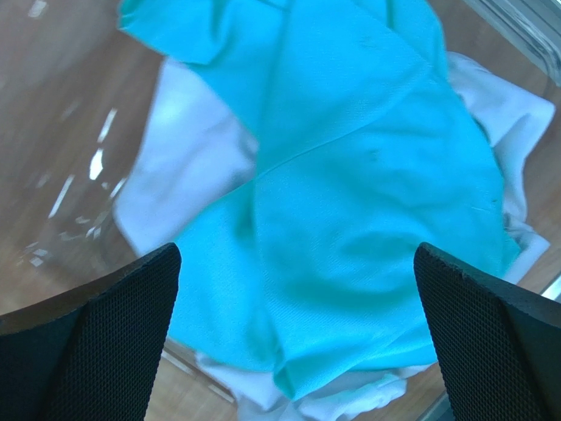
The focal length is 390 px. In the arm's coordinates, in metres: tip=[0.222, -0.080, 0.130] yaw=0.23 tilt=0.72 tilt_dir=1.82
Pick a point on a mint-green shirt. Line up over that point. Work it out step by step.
Mint-green shirt: at (345, 184)
Going straight down, the gripper lands at: (301, 220)
Offset right in the image ≈ 0.022 m
Offset up in the image ≈ 0.016 m
Image right, in the arm's axes = (cos(yaw), sin(yaw)) = (cos(0.23), sin(0.23)) = (0.974, 0.228)
Image up, in the arm's axes = (-sin(yaw), cos(yaw)) = (-0.228, 0.974)
Move = offset right × image right + offset up × image up = 0.022 × (0.974, 0.228) + 0.016 × (-0.228, 0.974) = (0.018, 0.021) m
Target = tip + move = (0.222, -0.080) + (0.018, 0.021) = (0.240, -0.059) m
Distance to move = √(0.018² + 0.021²) = 0.028 m
Already lined up (within 0.02 m)? 0.028 ≥ 0.02, so no
